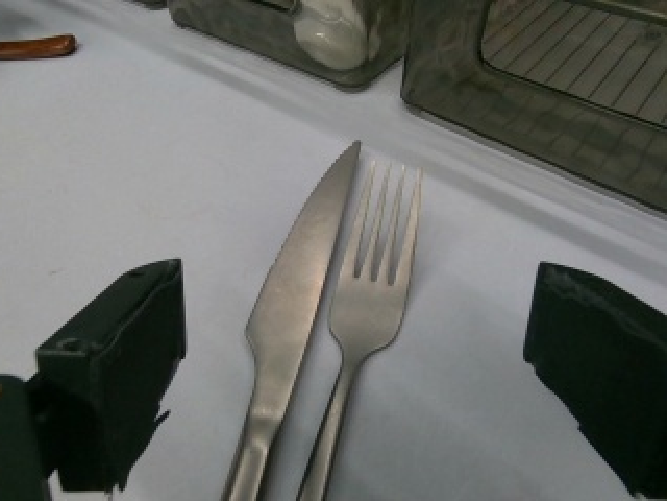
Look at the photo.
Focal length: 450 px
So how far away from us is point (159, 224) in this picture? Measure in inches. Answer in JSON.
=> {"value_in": 6.9}
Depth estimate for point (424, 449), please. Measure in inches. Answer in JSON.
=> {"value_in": 4.8}
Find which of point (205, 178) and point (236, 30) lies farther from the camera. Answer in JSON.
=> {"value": "point (236, 30)"}
